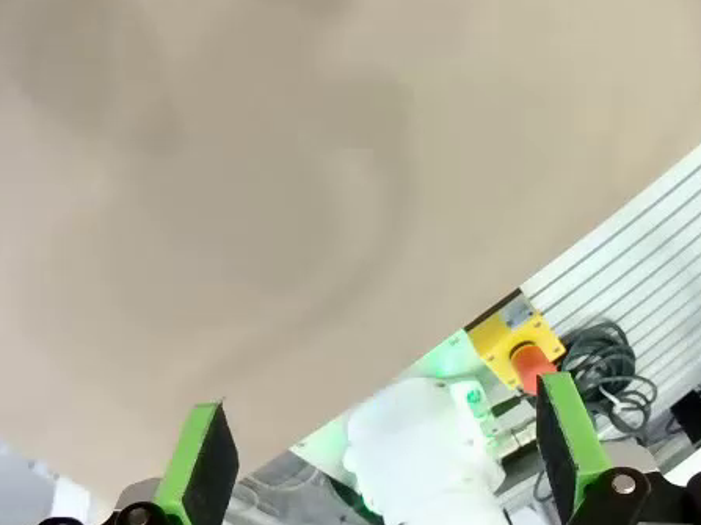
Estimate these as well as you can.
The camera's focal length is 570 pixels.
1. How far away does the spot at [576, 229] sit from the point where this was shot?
approx. 37.9 cm
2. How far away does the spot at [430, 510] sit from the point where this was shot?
approx. 47.4 cm
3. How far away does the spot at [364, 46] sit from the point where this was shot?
approx. 28.9 cm
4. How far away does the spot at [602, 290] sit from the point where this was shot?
approx. 60.2 cm
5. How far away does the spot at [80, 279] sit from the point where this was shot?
approx. 32.9 cm
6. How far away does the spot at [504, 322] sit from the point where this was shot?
approx. 54.4 cm
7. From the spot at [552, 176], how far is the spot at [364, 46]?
approx. 15.3 cm
